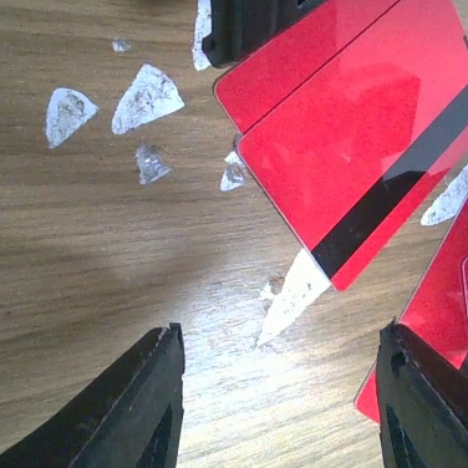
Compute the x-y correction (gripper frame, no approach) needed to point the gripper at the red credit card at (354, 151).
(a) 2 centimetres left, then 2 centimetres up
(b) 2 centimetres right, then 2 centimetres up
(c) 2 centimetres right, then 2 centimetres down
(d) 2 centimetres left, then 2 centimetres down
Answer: (b) 2 centimetres right, then 2 centimetres up
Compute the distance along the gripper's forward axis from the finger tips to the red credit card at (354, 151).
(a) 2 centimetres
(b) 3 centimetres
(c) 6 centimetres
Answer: (c) 6 centimetres
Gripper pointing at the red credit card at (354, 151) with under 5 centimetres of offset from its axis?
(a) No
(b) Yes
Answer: (b) Yes
